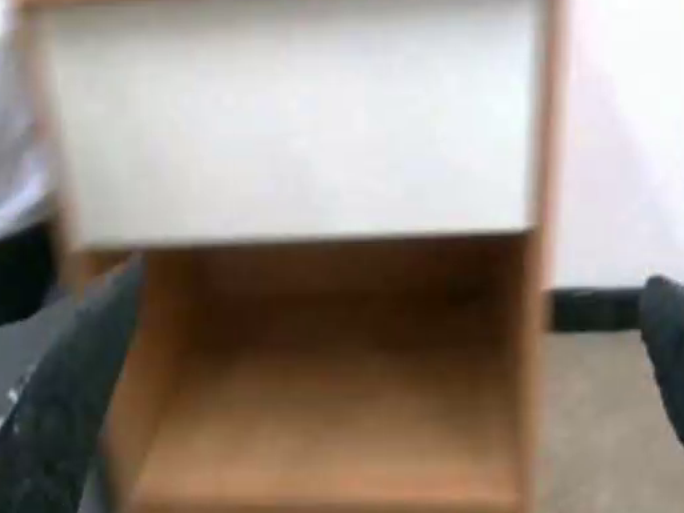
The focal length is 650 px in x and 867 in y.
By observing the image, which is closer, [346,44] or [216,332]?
[346,44]

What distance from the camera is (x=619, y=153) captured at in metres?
0.795

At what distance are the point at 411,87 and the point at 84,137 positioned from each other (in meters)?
0.242

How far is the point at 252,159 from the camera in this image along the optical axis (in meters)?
0.481

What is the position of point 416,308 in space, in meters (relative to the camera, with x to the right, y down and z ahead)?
(0.093, 0.050, 0.820)

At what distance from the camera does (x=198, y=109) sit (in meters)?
0.470

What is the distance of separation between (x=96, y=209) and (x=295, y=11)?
19.9 centimetres

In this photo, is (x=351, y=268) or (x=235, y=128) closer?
(x=235, y=128)

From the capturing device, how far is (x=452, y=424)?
67.0 centimetres

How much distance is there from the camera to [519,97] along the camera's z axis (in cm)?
44.9

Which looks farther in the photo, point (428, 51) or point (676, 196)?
point (676, 196)

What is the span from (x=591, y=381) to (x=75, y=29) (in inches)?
25.82

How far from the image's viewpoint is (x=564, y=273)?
2.847 feet

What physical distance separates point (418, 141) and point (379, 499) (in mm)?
275

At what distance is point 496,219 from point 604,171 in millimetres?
384

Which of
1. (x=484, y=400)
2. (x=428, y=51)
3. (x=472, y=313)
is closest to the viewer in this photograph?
(x=428, y=51)

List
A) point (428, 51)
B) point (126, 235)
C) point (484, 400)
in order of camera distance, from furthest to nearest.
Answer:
point (484, 400), point (126, 235), point (428, 51)

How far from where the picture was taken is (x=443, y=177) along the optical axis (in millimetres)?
475

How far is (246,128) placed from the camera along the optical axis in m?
0.472

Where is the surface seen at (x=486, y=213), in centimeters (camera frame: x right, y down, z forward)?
(10.6, -2.3, 48.3)

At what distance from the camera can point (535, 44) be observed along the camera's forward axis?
17.09 inches

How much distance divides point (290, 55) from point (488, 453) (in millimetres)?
358

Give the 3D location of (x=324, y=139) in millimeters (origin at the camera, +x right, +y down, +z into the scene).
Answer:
(-13, -62, 470)
